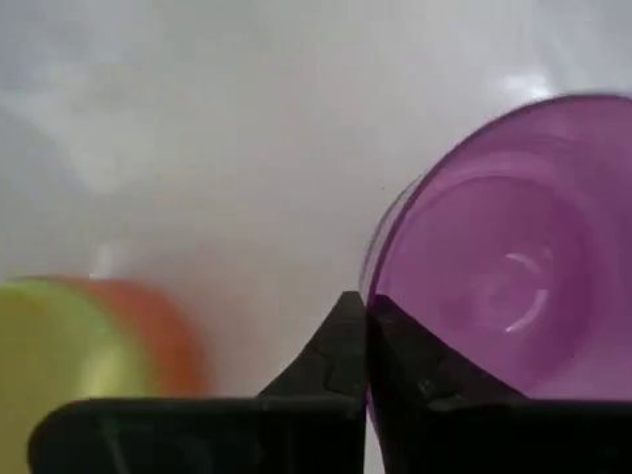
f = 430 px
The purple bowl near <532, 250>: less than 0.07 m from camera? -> nope
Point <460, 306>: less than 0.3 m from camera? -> yep
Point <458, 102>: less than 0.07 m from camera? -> nope
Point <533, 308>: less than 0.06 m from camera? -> nope
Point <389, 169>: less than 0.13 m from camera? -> nope
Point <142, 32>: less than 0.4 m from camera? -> yep
